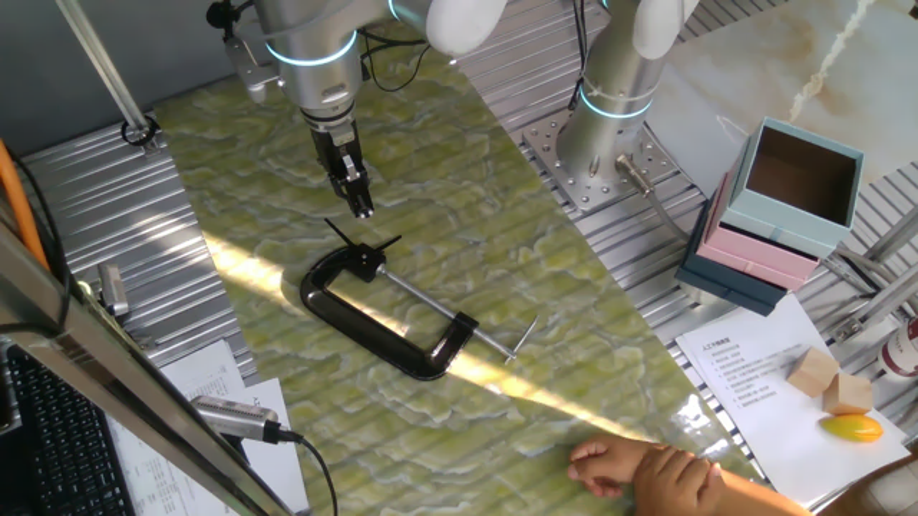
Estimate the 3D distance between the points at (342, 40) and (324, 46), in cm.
2.2
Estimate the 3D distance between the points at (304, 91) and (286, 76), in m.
0.025
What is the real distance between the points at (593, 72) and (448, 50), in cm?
46.1
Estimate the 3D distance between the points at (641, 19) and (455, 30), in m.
0.385
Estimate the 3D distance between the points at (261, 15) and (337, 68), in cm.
9.8
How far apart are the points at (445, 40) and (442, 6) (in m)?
0.036
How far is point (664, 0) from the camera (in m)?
0.903
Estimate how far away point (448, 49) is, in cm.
68.5
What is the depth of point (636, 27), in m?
0.948
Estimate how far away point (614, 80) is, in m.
1.055
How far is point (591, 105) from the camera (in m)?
1.125
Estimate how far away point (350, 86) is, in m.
0.777
